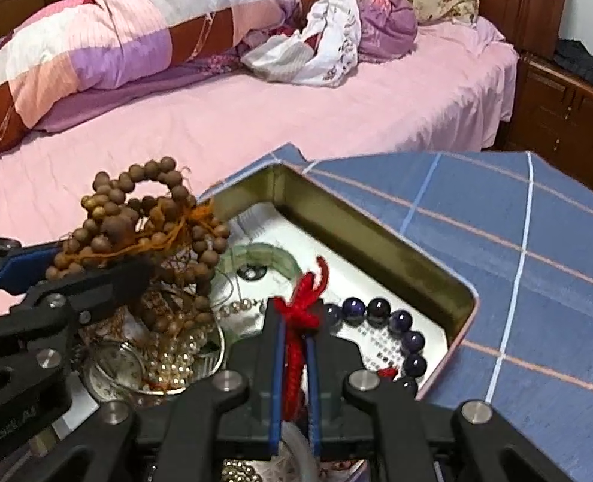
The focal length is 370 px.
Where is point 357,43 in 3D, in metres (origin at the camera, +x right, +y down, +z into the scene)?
(0.165, -0.518, 0.861)

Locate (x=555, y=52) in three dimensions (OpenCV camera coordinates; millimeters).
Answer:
(1107, -771, 1111)

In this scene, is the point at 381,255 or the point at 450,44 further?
the point at 450,44

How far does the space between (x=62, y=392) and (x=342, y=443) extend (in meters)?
0.07

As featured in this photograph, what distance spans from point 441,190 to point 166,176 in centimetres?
21.4

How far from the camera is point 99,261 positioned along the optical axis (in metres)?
0.12

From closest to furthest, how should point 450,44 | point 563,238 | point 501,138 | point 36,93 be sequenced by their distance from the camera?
point 563,238, point 36,93, point 450,44, point 501,138

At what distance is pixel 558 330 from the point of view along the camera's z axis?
0.19 m

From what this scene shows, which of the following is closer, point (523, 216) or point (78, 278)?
point (78, 278)

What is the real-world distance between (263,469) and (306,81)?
78.6cm

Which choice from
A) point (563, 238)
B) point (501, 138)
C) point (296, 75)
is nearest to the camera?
point (563, 238)

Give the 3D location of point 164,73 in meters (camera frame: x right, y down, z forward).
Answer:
(-0.303, -0.381, 0.741)

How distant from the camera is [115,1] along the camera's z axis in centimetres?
63.2

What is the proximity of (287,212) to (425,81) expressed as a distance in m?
0.80

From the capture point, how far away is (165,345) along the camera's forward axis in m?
0.15

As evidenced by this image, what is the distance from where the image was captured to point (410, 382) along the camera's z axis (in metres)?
0.16

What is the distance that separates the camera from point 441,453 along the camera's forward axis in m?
0.06

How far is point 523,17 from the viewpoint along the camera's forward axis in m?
1.09

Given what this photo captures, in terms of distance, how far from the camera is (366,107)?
716 mm

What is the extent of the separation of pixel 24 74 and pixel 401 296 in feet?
2.64

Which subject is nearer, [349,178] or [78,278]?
[78,278]

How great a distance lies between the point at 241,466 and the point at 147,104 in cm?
76.5

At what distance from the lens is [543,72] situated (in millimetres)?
1090
